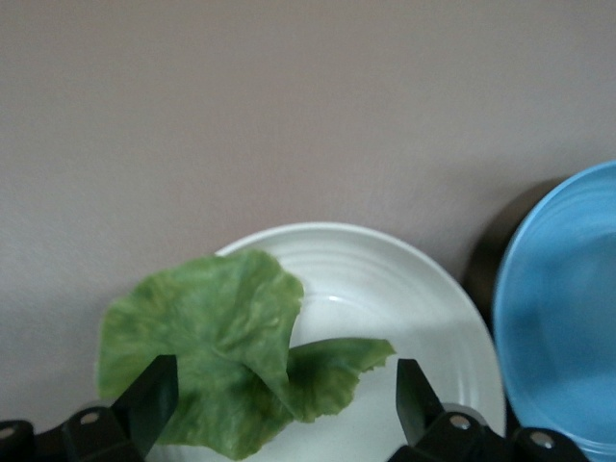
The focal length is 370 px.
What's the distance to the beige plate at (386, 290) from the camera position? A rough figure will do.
Its depth is about 21 cm.
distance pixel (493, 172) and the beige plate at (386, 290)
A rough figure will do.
Around 11 cm.
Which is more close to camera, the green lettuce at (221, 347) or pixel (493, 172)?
The green lettuce at (221, 347), it seems.
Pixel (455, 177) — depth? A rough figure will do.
The camera is 24 cm from pixel (455, 177).
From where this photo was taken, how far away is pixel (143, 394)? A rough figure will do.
Close to 12 cm.
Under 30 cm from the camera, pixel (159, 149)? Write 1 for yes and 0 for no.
1
